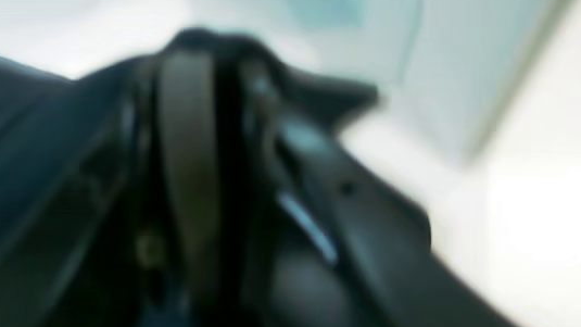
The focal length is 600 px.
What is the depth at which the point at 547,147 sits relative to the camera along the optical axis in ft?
1.63

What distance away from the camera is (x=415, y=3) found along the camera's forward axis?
48.6 cm

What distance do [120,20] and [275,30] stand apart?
149mm

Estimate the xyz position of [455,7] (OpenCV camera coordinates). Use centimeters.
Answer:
(11.4, -11.1, 43.3)

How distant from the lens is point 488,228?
0.44 meters

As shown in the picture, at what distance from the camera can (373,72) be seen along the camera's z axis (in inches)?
21.27

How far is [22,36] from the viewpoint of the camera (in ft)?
1.73

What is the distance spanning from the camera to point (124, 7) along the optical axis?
1.854 feet

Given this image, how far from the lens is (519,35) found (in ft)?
1.22

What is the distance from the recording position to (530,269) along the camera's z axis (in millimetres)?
423

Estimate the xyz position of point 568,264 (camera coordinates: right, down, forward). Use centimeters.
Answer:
(18.5, 6.8, 43.0)

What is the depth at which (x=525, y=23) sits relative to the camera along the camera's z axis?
36.4 centimetres

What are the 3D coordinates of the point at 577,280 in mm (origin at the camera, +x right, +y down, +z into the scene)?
(187, 77, 422)
